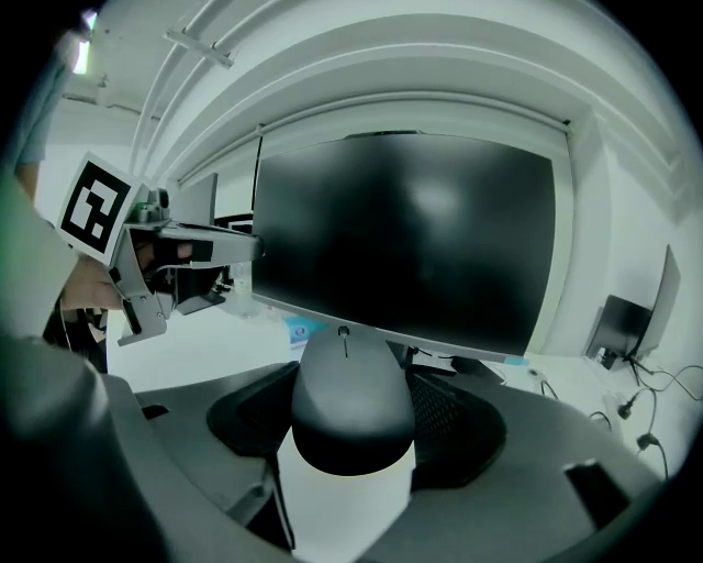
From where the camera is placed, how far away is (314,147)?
0.789 feet

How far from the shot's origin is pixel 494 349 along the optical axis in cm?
18.7

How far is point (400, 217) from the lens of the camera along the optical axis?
0.696 feet

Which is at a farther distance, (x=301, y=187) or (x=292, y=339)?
(x=292, y=339)

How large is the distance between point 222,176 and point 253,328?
1.371m

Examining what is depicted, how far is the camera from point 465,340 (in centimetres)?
20.2

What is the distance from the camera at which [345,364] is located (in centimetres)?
8.0

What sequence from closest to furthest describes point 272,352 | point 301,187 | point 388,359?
point 388,359, point 301,187, point 272,352

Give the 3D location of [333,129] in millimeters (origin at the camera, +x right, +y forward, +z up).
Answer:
(-99, 655, 766)

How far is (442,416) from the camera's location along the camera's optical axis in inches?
2.06

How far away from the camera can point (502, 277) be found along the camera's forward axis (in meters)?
0.174

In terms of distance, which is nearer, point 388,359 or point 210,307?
point 388,359

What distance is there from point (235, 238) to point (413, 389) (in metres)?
0.184

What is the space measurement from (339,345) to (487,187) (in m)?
0.253

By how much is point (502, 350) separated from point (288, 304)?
0.367m

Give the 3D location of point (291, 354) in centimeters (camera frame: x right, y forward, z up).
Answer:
(-13.9, 34.5, -16.4)

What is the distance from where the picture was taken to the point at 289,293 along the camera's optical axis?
0.988 ft
